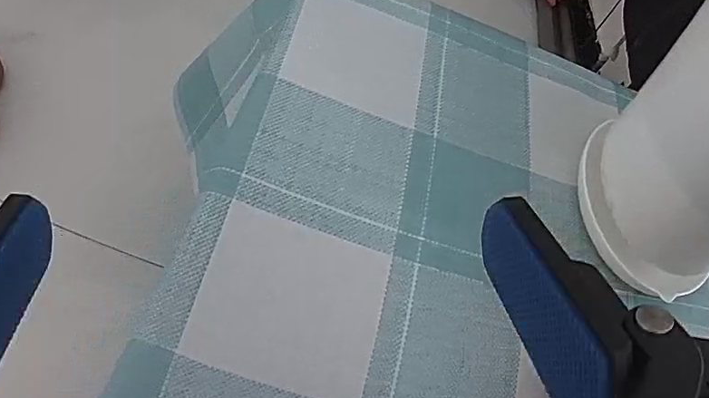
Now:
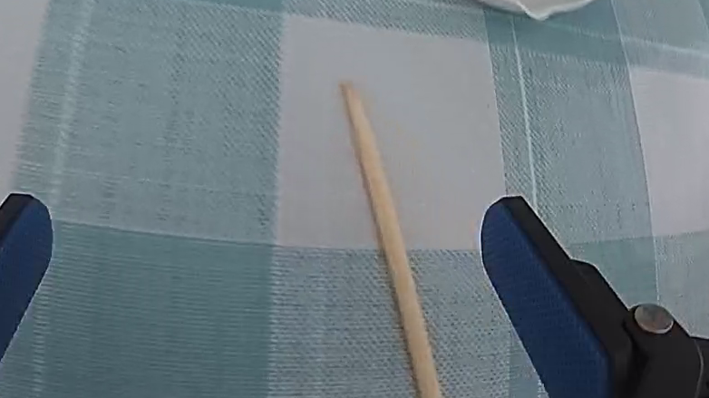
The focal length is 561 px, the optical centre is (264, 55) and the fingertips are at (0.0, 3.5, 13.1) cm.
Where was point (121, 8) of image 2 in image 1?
[434, 281]
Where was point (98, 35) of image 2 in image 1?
[419, 299]
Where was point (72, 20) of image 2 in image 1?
[404, 286]
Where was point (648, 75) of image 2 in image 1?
out of view
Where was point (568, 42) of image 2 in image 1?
[683, 313]
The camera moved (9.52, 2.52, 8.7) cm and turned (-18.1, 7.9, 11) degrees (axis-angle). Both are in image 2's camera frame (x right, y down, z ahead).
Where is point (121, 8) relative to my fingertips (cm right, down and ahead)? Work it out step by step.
In image 1: (434, 281)
Lens distortion: too large to triangulate
Estimated depth: about 16.4 cm
Right of the camera = (x - centre x) * depth / focal length = (121 - 264) * 16.4 / 561 = -4.2 cm
Down from the camera = (y - centre y) * depth / focal length = (8 - 55) * 16.4 / 561 = -1.4 cm
Offset = (right, down, depth) - fingertips = (-4.2, -1.4, 16.4) - (0.0, 3.5, 13.1) = (-4.2, -4.9, 3.3) cm
Would the fingertips close on that exact spot? no
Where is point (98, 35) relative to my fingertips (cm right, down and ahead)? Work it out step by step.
In image 1: (419, 299)
Lens distortion: too large to triangulate
Estimated depth: about 15.9 cm
Right of the camera = (x - centre x) * depth / focal length = (98 - 264) * 15.9 / 561 = -4.7 cm
Down from the camera = (y - centre y) * depth / focal length = (35 - 55) * 15.9 / 561 = -0.6 cm
Offset = (right, down, depth) - fingertips = (-4.7, -0.6, 15.9) - (0.0, 3.5, 13.1) = (-4.7, -4.1, 2.8) cm
Would the fingertips close on that exact spot? no
